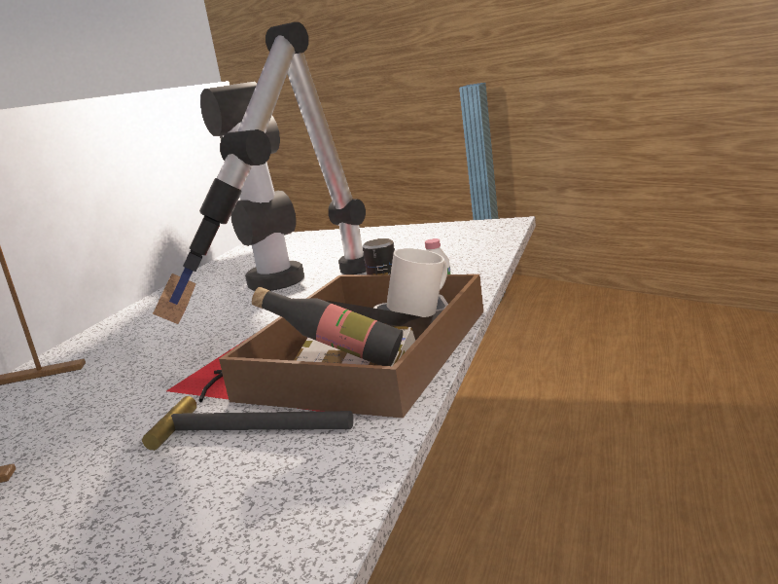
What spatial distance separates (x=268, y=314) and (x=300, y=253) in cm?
49.5

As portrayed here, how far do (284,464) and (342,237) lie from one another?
0.84 m

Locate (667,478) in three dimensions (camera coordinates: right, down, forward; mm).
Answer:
(828, 554, 1995)

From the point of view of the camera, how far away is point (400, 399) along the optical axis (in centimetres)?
92.2

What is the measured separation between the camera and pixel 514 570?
68.10 inches

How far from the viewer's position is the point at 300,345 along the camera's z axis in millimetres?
1227

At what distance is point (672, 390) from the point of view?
8.096 feet

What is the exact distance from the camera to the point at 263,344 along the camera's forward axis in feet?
3.69

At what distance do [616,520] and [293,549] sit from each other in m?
1.41

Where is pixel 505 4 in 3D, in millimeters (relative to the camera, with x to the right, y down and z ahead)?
(602, -1488, 3474)

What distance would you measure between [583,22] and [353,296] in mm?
2448

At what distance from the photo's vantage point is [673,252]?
3229mm

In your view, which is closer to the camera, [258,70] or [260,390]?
[260,390]

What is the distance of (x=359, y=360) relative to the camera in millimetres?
1032

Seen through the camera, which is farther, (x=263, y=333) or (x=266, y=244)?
(x=266, y=244)

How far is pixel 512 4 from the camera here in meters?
3.44

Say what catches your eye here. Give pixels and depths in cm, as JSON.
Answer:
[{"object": "hammer", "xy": [240, 421], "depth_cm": 95.0}, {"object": "box", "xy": [169, 307], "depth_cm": 118.3}]

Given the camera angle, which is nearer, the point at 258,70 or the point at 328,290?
the point at 328,290
